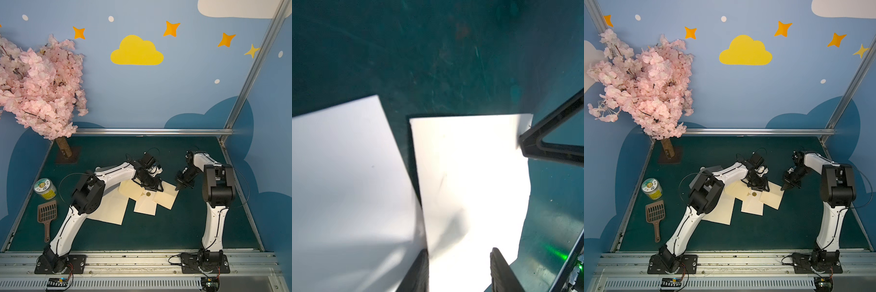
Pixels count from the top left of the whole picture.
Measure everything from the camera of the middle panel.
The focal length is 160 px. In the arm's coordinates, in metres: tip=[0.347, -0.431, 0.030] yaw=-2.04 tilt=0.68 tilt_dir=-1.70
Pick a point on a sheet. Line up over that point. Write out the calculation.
Sheet: at (469, 164)
Spot straight below the gripper: (447, 237)
Offset right in the image: about 0.018 m
Offset up in the image: about 0.043 m
Image right, in the arm's axes = (cos(yaw), sin(yaw)) = (cos(-2.04), sin(-2.04)) = (-0.452, -0.892)
Image up, in the arm's axes = (-sin(yaw), cos(yaw)) = (0.892, -0.452)
Move = offset right * image right + offset up * image up = 0.018 * (-0.452, -0.892) + 0.043 * (0.892, -0.452) = (0.030, -0.035) m
Goal = tip + move = (0.347, -0.431) + (0.030, -0.035) = (0.377, -0.466) m
Distance to move = sqrt(0.030^2 + (-0.035)^2) = 0.046 m
Lined up to begin with (within 0.02 m)? 0.046 >= 0.02, so no
